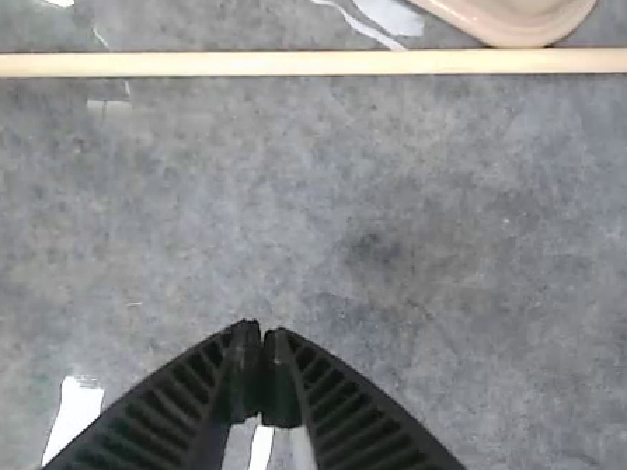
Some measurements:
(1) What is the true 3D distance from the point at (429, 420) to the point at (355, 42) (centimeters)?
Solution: Around 9.7 cm
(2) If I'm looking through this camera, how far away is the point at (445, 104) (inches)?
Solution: Around 6.3 in
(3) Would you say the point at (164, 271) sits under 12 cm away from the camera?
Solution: No
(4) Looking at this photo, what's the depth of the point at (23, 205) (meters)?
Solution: Around 0.166 m
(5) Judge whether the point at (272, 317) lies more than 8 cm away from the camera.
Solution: Yes
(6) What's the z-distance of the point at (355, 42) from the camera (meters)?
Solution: Around 0.161 m
